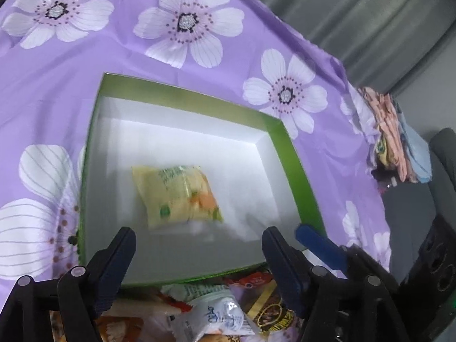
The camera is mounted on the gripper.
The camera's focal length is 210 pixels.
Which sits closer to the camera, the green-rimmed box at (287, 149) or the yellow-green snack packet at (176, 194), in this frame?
The yellow-green snack packet

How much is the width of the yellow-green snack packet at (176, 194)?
~7.4 centimeters

